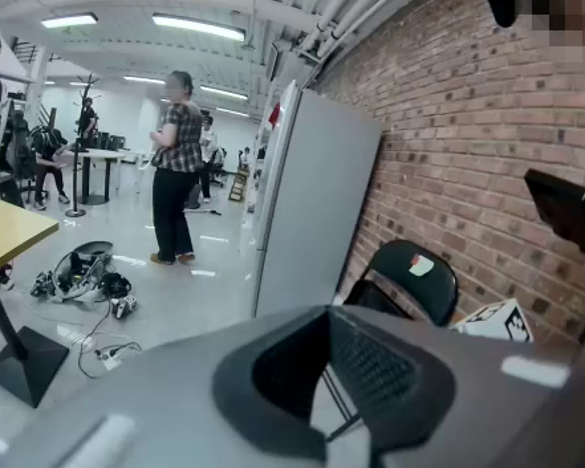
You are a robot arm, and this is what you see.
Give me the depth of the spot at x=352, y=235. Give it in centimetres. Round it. 114
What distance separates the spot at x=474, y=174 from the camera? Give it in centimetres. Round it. 49
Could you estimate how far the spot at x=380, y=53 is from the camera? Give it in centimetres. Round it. 102
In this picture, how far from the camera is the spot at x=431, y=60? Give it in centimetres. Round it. 61
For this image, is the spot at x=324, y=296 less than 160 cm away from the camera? Yes.
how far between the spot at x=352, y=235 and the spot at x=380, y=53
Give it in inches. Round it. 54
